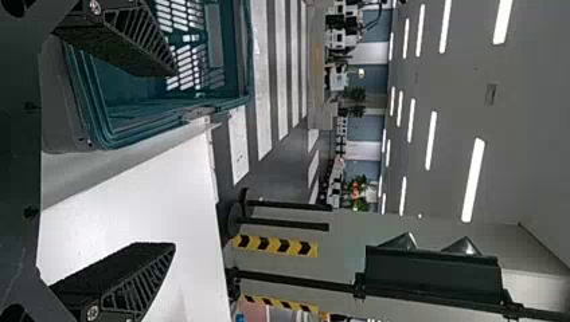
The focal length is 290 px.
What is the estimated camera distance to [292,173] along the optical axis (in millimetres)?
5335

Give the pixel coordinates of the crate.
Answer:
[144,126]

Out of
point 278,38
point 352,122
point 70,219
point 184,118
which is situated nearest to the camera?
point 184,118

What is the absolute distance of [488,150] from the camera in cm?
351.3

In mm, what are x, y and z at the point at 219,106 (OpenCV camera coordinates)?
(-80, -65, 359)

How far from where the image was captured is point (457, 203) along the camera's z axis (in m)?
4.430

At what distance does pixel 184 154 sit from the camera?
1.836 feet

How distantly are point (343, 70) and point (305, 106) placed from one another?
11.251 feet

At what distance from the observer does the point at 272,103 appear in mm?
3747

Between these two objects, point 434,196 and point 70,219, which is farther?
point 434,196

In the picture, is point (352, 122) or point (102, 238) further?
point (352, 122)

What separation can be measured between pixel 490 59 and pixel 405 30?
687.8 cm

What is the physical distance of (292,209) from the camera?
334.8 centimetres

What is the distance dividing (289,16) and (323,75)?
3052mm

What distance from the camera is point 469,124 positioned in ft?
13.551

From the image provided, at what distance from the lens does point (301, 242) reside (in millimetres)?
2577

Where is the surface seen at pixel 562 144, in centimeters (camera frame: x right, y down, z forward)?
(220.7, -12.3, 230.1)

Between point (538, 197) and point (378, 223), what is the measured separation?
1390 millimetres
